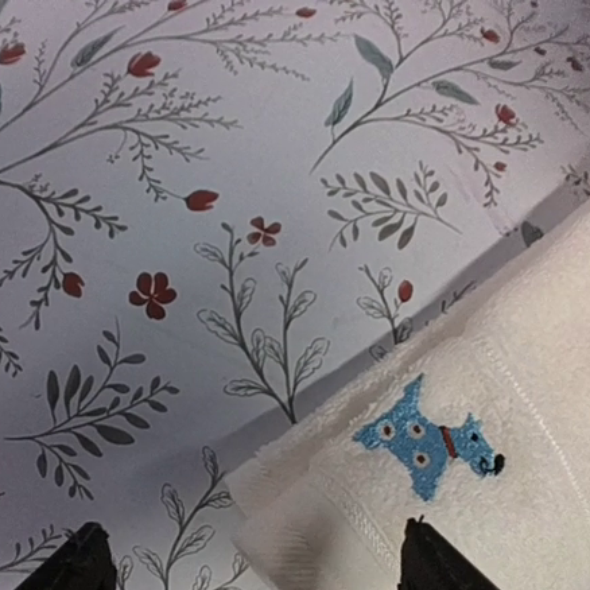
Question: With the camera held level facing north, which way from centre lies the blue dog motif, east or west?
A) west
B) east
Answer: B

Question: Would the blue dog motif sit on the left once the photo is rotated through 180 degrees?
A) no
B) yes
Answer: B

